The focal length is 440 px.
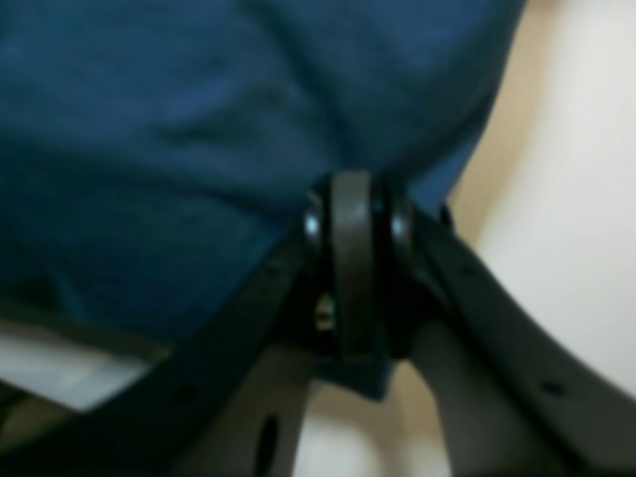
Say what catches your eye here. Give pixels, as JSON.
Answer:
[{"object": "T-shirt", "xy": [141, 110]}]

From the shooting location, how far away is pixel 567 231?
149 millimetres

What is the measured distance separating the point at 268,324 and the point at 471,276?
38 mm

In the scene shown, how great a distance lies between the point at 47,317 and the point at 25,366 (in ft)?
0.063

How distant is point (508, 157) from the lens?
0.484 feet

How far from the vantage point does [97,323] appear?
5.59 inches

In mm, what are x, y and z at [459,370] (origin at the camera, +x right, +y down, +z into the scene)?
(25, 23, 73)

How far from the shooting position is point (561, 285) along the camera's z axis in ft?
0.496

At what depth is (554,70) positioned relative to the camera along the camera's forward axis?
14.4 cm

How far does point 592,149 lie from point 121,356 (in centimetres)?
17.8

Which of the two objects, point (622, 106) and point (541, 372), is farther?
point (622, 106)

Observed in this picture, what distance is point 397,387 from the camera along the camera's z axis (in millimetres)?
154

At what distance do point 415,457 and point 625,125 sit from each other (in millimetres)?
143

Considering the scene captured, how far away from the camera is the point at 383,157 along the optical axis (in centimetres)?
12.7

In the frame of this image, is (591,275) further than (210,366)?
Yes

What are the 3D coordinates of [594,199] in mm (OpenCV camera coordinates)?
(101, -14, 148)

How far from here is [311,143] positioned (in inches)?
5.23
